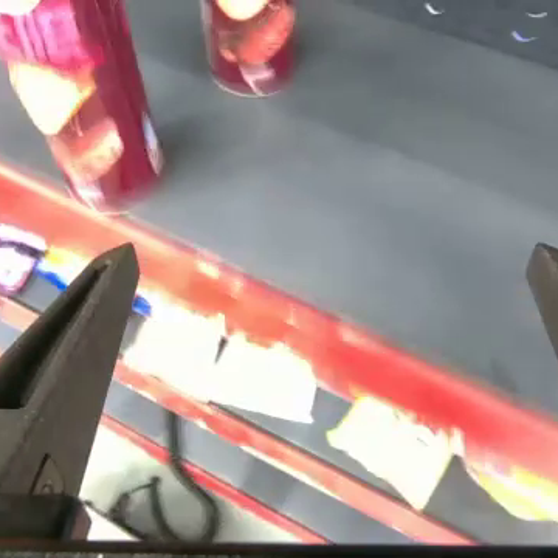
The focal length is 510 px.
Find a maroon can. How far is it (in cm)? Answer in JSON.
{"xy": [247, 24], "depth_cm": 32.9}
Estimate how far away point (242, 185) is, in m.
0.342
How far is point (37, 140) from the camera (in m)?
0.363
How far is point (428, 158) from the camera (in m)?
0.359
